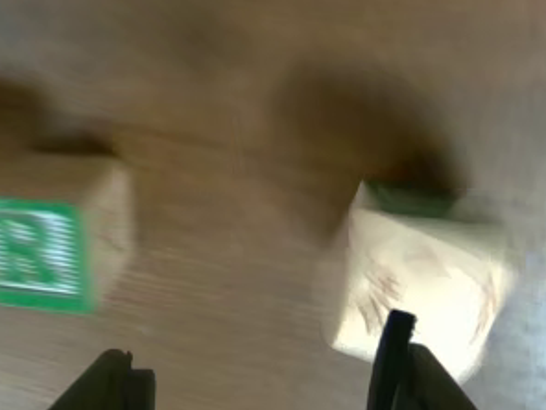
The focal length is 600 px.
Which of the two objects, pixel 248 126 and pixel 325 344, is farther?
pixel 325 344

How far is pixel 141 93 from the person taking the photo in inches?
5.95

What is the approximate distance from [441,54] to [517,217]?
4.6 cm

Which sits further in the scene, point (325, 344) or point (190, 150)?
point (325, 344)

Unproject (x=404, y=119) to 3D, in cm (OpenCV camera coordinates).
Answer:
(3.2, -2.1, 14.6)

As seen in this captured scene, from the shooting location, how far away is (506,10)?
133 millimetres

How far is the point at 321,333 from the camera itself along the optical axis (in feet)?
0.576

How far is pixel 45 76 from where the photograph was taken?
0.152 metres

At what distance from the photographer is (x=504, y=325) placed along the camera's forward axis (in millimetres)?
167

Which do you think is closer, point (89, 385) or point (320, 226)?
point (89, 385)

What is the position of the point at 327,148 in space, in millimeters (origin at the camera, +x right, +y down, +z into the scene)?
(13, -14, 152)

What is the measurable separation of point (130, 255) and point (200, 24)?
68 mm

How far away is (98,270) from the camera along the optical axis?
146 millimetres

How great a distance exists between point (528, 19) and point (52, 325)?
15.9 cm

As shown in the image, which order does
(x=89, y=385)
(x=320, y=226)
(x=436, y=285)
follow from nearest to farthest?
(x=89, y=385), (x=436, y=285), (x=320, y=226)

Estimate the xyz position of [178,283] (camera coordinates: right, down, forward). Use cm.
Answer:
(-2.8, 2.3, 17.5)

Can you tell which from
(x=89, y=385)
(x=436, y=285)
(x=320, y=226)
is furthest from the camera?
(x=320, y=226)

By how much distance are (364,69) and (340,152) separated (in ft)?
0.071

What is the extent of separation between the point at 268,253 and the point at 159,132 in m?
0.045

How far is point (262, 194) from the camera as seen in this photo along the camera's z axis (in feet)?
0.522

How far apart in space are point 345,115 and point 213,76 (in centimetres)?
3.4

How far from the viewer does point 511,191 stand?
0.151 metres

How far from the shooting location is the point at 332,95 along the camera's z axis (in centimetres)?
14.6
